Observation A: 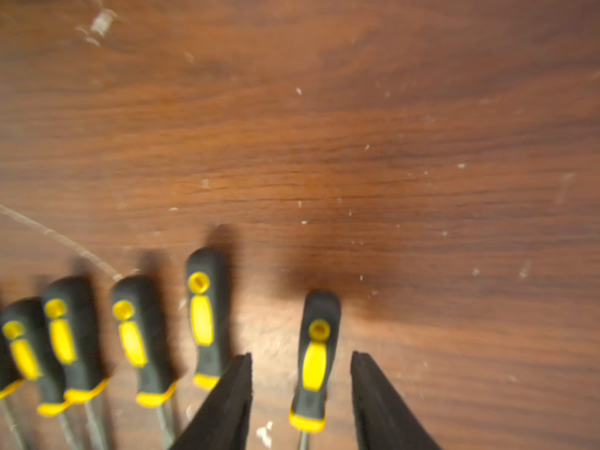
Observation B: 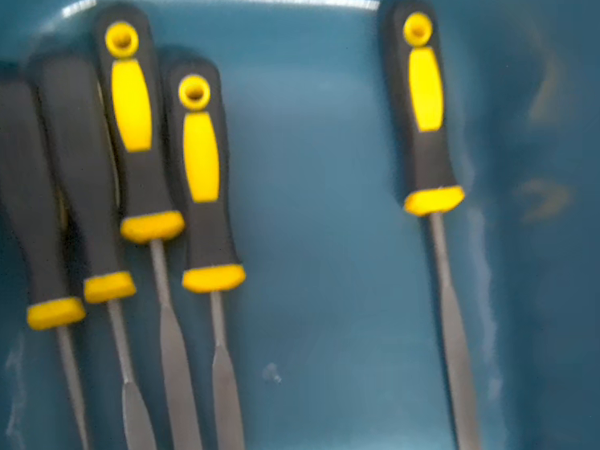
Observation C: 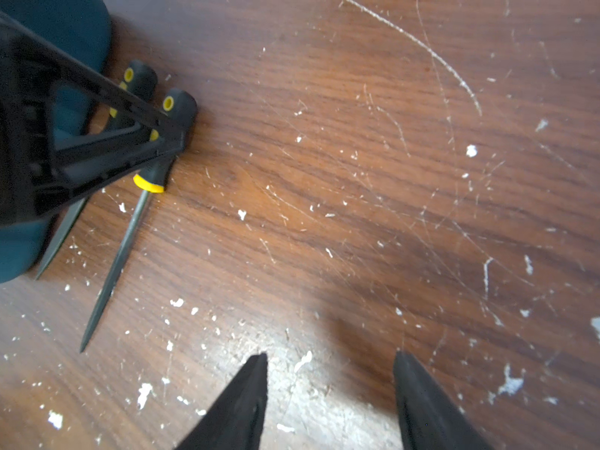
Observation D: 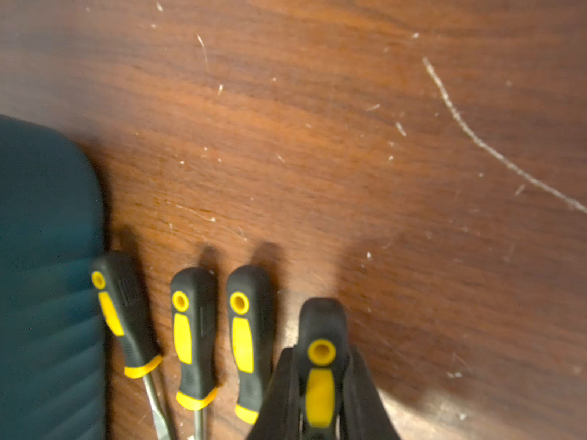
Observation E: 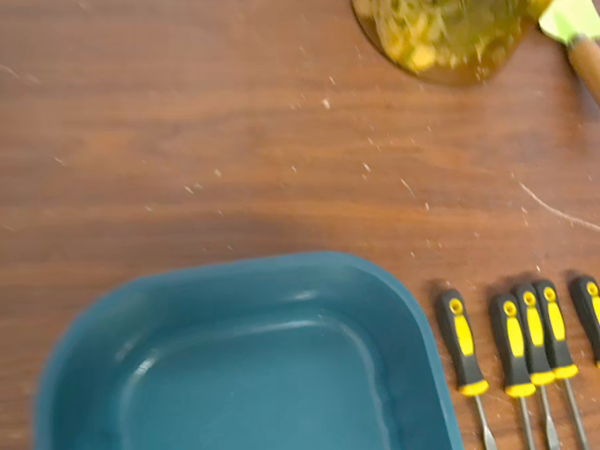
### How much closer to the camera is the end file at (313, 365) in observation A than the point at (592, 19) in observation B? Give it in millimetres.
27 mm

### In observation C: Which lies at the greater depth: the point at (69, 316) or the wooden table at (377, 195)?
the point at (69, 316)

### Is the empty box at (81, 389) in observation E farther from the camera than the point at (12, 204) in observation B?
yes

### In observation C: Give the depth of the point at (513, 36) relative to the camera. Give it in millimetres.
114 mm

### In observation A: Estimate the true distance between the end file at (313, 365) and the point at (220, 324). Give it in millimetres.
44 mm

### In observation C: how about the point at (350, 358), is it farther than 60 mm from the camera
yes

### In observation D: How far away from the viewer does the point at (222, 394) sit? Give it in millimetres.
124 mm

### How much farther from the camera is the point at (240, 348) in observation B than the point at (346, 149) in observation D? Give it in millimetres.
65 mm

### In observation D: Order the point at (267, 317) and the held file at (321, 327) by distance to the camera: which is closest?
the held file at (321, 327)

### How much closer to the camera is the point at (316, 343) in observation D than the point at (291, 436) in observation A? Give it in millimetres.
61 mm

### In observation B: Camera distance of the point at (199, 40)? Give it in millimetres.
169 mm

